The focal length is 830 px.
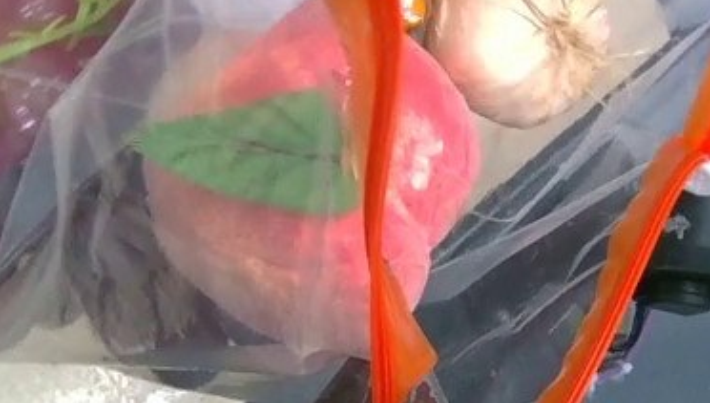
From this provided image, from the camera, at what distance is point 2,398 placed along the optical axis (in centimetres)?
34.8

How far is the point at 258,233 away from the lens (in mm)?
155

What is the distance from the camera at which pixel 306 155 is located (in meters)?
0.152

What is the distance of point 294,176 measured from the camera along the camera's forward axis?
15.3cm

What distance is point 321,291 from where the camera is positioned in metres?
0.151

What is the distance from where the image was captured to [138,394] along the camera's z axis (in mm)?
382

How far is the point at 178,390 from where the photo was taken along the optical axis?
394 millimetres

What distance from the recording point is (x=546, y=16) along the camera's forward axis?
191 millimetres

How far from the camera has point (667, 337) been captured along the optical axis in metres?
0.624
